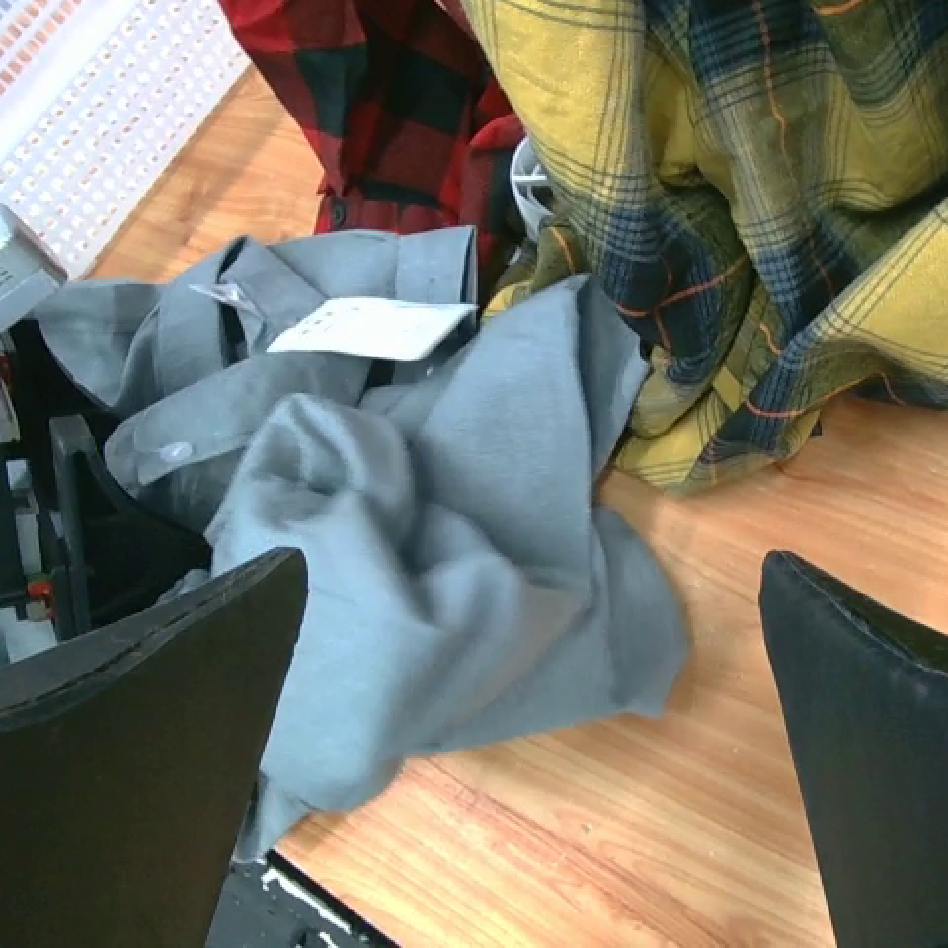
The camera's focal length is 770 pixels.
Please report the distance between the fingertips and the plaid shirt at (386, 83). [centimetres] 31.1 centimeters
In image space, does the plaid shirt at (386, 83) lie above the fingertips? yes
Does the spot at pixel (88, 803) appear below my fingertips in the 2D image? yes
